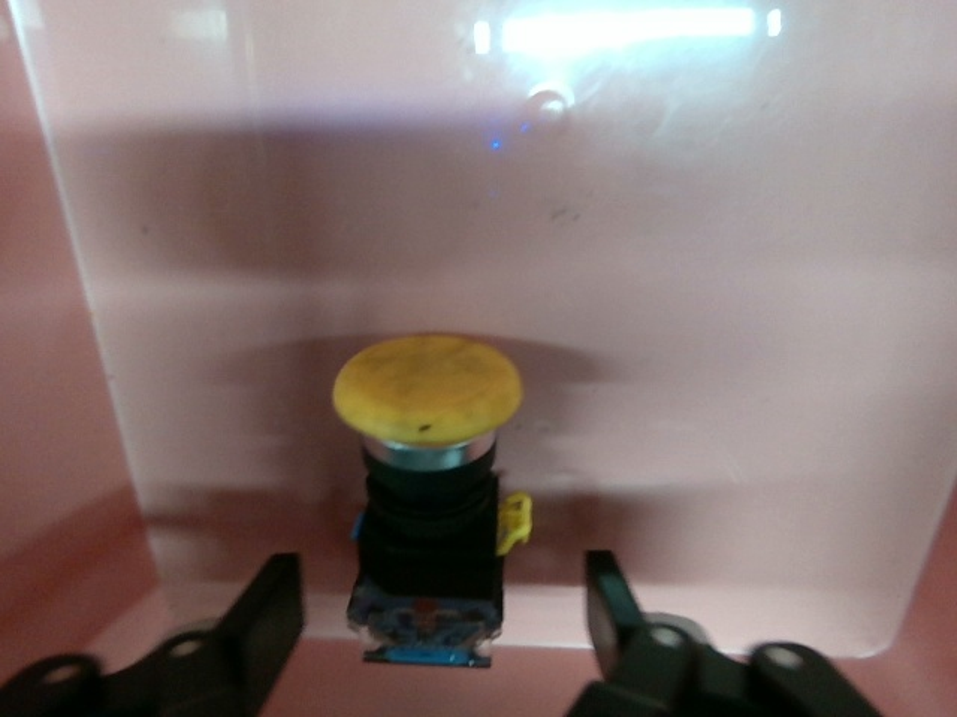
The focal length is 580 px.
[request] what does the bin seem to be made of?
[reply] it looks like smooth, shiny plastic.
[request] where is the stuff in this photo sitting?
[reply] it's inside a pinkish bin with a glossy bottom.
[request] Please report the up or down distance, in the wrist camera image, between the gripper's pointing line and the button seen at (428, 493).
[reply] up 37 mm
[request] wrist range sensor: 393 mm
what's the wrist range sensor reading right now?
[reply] it's reading 393 mm.
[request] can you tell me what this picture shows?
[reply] a yellow mushroom-style push button with a black body is lying in a pinkish bin, with a pair of dark gripper fingers at the bottom edge.
